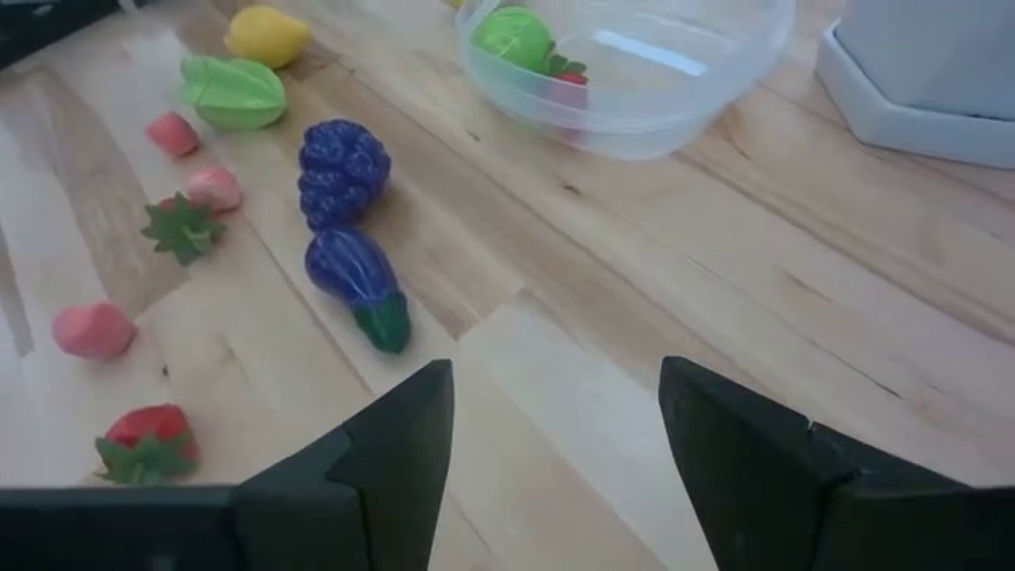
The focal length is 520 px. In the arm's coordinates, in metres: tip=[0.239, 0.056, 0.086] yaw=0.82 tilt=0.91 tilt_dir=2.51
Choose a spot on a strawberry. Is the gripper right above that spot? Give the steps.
Strawberry: at (146, 449)
Spot straight below the gripper: (579, 479)
Offset right in the image ≈ -0.179 m
Offset up in the image ≈ 0.013 m
Image right, in the arm's axes = (cos(yaw), sin(yaw)) = (cos(0.82), sin(0.82)) = (0.682, 0.731)
Image up, in the arm's axes = (-sin(yaw), cos(yaw)) = (-0.731, 0.682)
Move = offset right × image right + offset up × image up = -0.179 × (0.682, 0.731) + 0.013 × (-0.731, 0.682) = (-0.132, -0.122) m
Target = tip + move = (0.239, 0.056) + (-0.132, -0.122) = (0.107, -0.066) m
Distance to move = √((-0.132)² + (-0.122)²) = 0.180 m
Lined up (within 0.02 m)? 0.180 ≥ 0.02, so no
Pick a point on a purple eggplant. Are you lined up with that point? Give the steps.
Purple eggplant: at (346, 264)
Spot straight below the gripper: (579, 479)
Offset right in the image ≈ -0.102 m
Offset up in the image ≈ 0.096 m
Image right, in the arm's axes = (cos(yaw), sin(yaw)) = (cos(0.82), sin(0.82)) = (0.682, 0.731)
Image up, in the arm's axes = (-sin(yaw), cos(yaw)) = (-0.731, 0.682)
Move = offset right × image right + offset up × image up = -0.102 × (0.682, 0.731) + 0.096 × (-0.731, 0.682) = (-0.140, -0.009) m
Target = tip + move = (0.239, 0.056) + (-0.140, -0.009) = (0.099, 0.047) m
Distance to move = √((-0.140)² + (-0.009)²) = 0.140 m
Lined up (within 0.02 m)? 0.140 ≥ 0.02, so no
